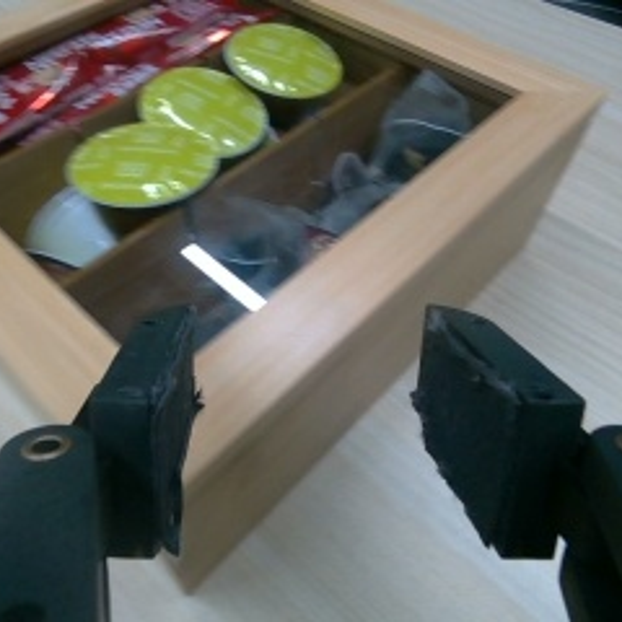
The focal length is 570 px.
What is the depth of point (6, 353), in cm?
14.6
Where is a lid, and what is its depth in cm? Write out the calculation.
Pixel: (195, 97)
Opposite edges: (152, 80), (262, 133)
Size in the image = √((262 - 152)² + (133 - 80)²) = 122 px
Physical size ≈ 5.3 cm
Depth = focal length × physical size / size in the image = 570 × 5.3 / 122 = 24.8 cm
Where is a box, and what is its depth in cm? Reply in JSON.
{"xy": [301, 361], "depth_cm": 14.6}
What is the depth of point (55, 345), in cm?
14.7
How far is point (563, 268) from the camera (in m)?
0.278
